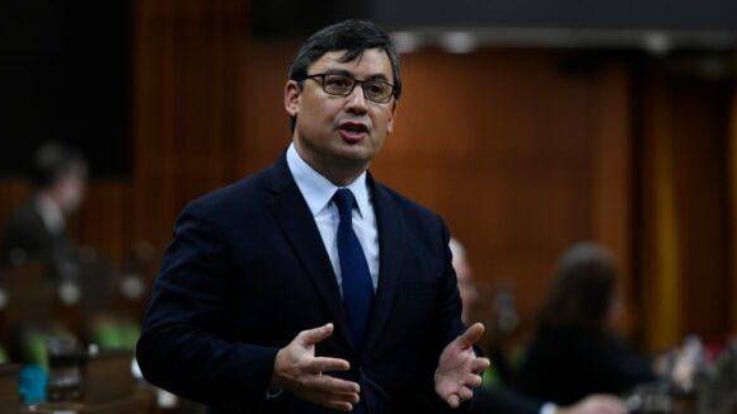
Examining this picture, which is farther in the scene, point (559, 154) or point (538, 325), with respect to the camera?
point (559, 154)

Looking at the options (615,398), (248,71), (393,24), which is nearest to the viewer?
(615,398)

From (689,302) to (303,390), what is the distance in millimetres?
23333

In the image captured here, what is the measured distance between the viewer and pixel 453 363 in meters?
5.05

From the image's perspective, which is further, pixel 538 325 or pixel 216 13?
pixel 216 13

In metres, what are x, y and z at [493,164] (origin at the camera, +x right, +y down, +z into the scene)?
(1.04, -0.35, 25.66)

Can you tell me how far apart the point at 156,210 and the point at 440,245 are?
64.1 ft

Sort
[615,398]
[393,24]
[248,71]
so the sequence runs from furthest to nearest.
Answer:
[248,71] > [393,24] > [615,398]

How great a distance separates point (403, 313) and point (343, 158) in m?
0.28

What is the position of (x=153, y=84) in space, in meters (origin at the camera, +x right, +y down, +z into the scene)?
(-1.73, -0.99, 24.81)

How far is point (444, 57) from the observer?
25.0m

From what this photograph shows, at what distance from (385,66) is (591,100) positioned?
66.9 ft

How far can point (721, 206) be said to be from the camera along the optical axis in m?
27.9

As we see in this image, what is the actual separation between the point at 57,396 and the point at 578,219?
1944 centimetres

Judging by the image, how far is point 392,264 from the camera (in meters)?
5.10

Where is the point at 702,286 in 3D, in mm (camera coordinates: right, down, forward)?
(3015, 718, 27873)

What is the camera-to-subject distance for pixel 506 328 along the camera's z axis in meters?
15.1

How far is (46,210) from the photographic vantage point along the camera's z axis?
653 inches

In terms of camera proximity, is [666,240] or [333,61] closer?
[333,61]

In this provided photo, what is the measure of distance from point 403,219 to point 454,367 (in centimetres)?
38

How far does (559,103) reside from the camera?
2534 centimetres

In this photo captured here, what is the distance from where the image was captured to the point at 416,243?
17.4 feet

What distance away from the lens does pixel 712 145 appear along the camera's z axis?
90.5 ft
